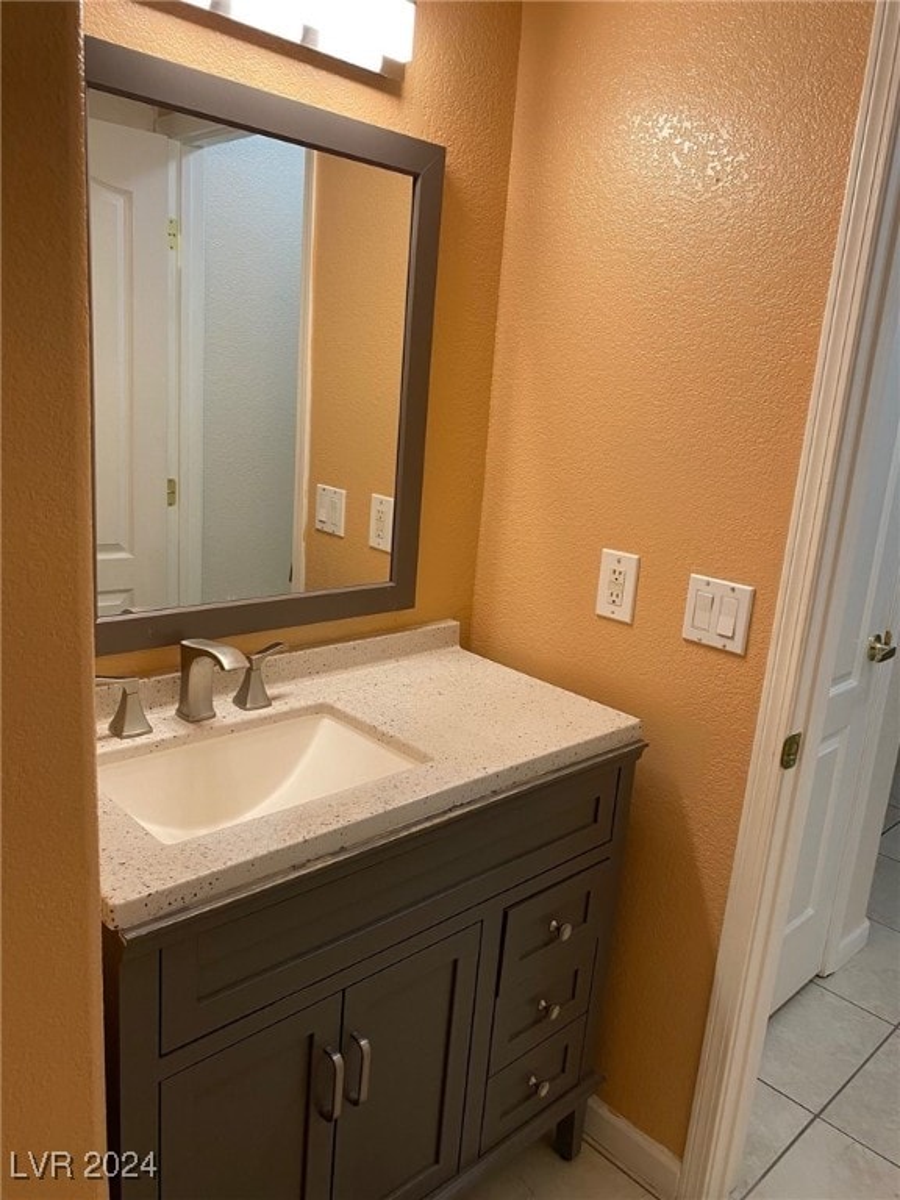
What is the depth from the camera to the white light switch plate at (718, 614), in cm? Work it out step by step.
Edges: (723, 579), (713, 649)
Real size across the view ≈ 11.8 cm
Size in the image = √((723 − 713)² + (649 − 579)²) = 71 px
Focal length ≈ 910 px
Depth = focal length × real size ÷ size in the image = 910 × 11.8 ÷ 71 = 151.2 cm
